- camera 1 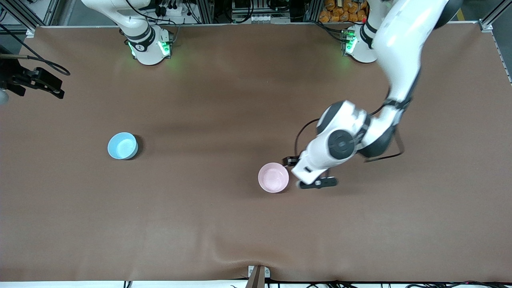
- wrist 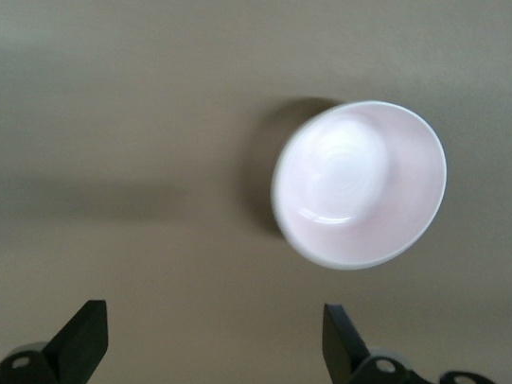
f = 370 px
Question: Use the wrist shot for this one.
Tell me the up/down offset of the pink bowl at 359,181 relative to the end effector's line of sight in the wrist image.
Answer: Go 0.054 metres up.

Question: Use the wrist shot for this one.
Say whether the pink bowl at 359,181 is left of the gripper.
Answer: No

